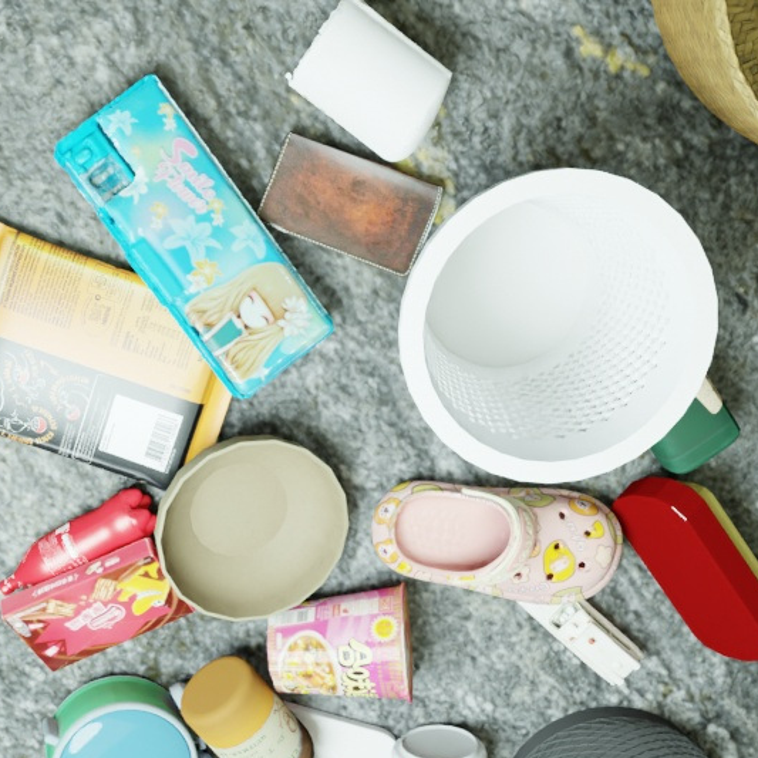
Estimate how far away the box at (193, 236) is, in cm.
95.2
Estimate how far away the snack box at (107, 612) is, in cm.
105.0
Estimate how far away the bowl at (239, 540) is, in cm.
102.0
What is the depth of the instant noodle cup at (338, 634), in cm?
104.7
